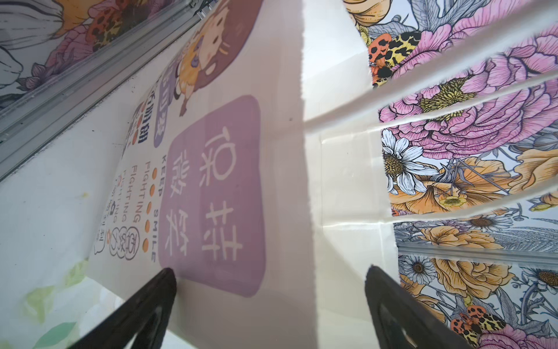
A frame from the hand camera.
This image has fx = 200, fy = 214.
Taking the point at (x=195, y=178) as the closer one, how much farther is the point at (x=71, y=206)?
~11.2 cm
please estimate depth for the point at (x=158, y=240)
~12.2 cm
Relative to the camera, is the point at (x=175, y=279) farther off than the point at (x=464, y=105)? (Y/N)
N
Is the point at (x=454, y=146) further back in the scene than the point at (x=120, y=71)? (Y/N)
Y
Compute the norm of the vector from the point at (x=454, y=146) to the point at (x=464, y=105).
~13.3 cm
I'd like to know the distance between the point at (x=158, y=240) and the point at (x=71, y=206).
~18.4 cm
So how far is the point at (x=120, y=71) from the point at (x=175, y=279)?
~32.6 cm
